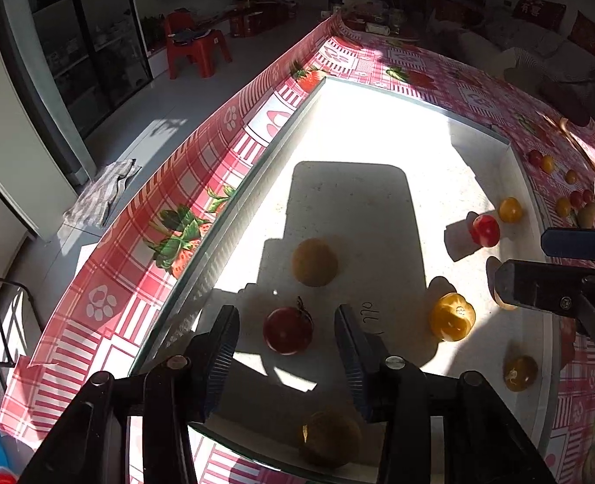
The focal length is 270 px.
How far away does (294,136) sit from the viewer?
196 mm

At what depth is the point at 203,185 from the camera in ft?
0.538

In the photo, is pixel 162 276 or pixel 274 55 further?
pixel 274 55

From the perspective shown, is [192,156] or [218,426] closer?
[218,426]

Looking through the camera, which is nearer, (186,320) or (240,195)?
(186,320)

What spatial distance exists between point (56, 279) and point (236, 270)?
3.579 feet

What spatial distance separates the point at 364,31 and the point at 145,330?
184.0 centimetres

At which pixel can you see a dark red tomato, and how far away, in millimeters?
(288,330), 113 millimeters

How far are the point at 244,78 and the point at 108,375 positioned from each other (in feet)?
6.293

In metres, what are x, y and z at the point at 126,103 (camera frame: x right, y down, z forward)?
(-1.177, -0.963, 1.404)

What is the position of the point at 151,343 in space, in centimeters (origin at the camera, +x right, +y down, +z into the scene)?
(-6.1, 4.3, 9.6)

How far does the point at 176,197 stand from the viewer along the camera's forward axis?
14.6cm

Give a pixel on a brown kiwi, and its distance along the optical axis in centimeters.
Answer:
(314, 262), 13.3 centimeters

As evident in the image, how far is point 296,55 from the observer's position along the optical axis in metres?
0.263

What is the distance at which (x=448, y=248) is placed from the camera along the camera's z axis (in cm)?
16.1

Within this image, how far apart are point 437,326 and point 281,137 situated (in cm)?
15.1

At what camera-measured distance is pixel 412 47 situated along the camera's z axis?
0.466 meters

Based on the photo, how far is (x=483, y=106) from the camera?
309mm

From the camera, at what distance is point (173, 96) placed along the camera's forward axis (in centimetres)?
143.3

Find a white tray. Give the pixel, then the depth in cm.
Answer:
(371, 128), 23.2 cm
